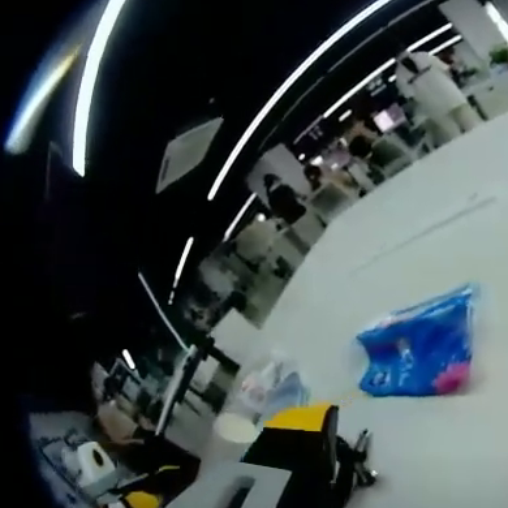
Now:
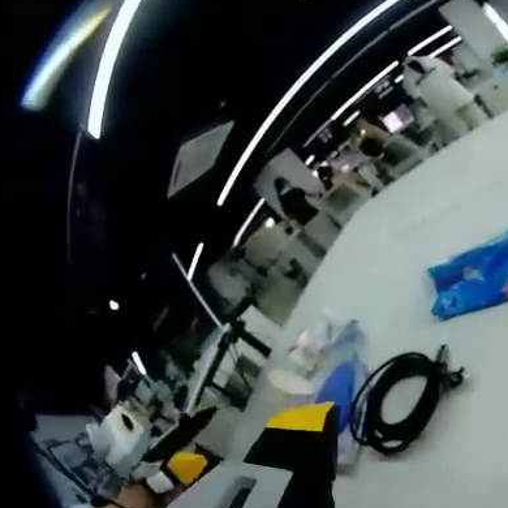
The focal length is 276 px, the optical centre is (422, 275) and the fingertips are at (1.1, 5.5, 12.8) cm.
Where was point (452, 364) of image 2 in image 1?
[371, 455]
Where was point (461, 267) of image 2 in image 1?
[396, 337]
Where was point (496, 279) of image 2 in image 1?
[430, 364]
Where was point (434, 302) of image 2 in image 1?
[364, 374]
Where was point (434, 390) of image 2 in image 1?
[348, 478]
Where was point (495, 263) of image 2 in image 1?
[431, 342]
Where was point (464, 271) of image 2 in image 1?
[398, 343]
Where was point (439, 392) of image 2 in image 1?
[352, 485]
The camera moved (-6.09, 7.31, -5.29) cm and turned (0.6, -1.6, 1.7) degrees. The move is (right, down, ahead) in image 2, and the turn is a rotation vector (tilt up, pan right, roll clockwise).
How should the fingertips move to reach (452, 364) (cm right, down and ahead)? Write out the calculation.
Match in image 1: (371, 455)
Lens distortion: too large to triangulate
Depth by eye ≈ 25.1 cm
Right of the camera ≈ 2.8 cm
Down from the camera ≈ 8.4 cm
From the fingertips = (right, down, depth) − fingertips = (2.8, 8.4, 25.1) − (1.1, 5.5, 12.8) = (1.7, 2.9, 12.3) cm
Is that point where the fingertips would close? no
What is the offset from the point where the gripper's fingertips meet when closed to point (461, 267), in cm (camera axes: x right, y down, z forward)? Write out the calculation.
Match in image 1: (396, 337)
Lens distortion: small
Without the rotation = (396, 337) rotated by (-0.6, 1.6, -1.7) degrees = (406, 341)
Disparity in y = 341 − 267 = 74 px
Pixels from centre = 341 − 275 = 66 px
Depth = (focal length × move down − pixels from centre × move ahead) / disparity = (276 × 7.31 − 66 × (-5.29)) / 74 = (2017.56 − (-349.14)) / 74 = 2366.7 / 74 = 32.0 cm
Right of the camera = (x − centre x) × depth / focal length = (461 − 422) × 32.0 / 276 = 4.5 cm
Down from the camera = (y − centre y) × depth / focal length = (267 − 275) × 32.0 / 276 = -0.9 cm
From the fingertips = (right, down, depth) − fingertips = (4.5, -0.9, 32.0) − (1.1, 5.5, 12.8) = (3.4, -6.4, 19.2) cm
Is that point where the fingertips would close? no
